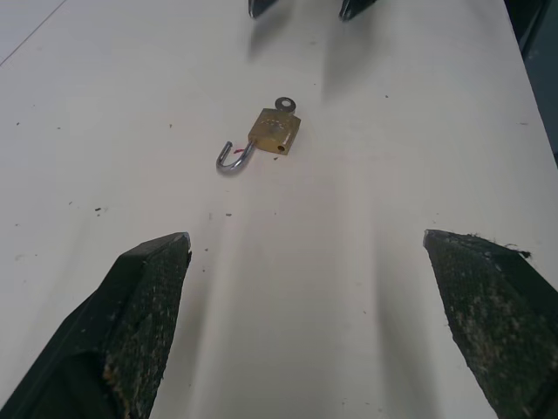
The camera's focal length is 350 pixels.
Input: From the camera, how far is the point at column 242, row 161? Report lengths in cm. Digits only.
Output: 18.8
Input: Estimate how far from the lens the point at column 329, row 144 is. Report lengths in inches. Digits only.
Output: 7.4
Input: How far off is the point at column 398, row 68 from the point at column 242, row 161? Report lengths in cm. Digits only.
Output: 11.8
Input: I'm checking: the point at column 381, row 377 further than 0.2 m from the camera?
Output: No
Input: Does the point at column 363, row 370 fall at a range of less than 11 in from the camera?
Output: Yes
